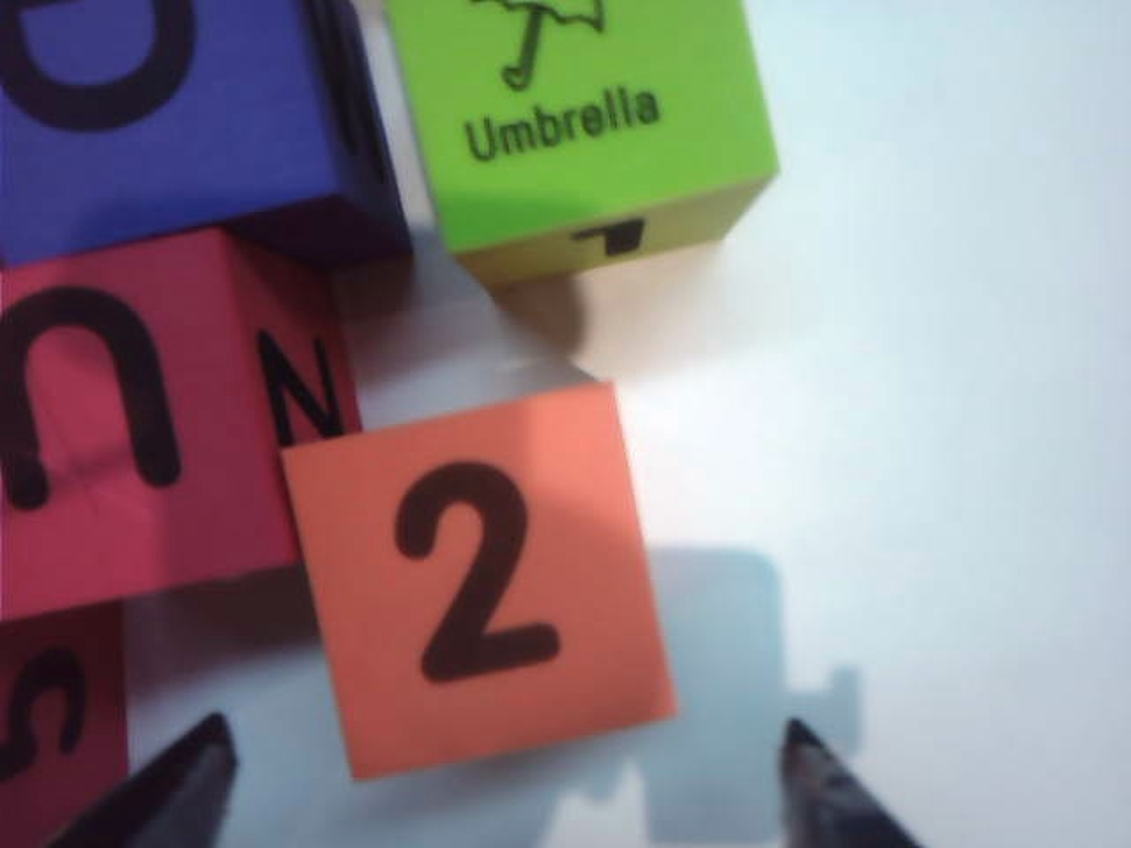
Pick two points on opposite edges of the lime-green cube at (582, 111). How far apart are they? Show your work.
Actual span ≈ 5.0 cm
Edges: (416, 148), (758, 73)
Span in pixels = sqrt((758 - 416)^2 + (148 - 73)^2) = 350 px
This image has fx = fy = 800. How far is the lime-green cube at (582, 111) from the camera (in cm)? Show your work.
Distance = focal length * actual span / span in pixels = 800 * 5.0 / 350 = 11.4 cm
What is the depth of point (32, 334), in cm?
11.7
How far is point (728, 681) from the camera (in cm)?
16.8
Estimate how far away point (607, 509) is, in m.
0.12
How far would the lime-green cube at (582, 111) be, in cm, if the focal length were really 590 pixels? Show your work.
Distance = focal length * actual span / span in pixels = 590 * 5.0 / 350 = 8.4 cm
